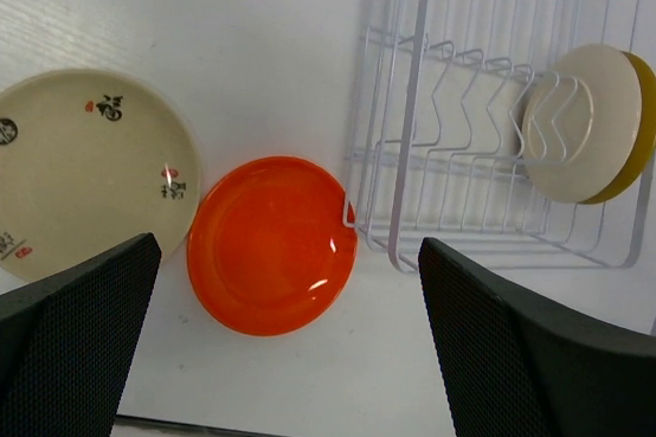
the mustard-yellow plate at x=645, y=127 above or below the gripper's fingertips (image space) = above
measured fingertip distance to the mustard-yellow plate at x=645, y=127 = 0.377 metres
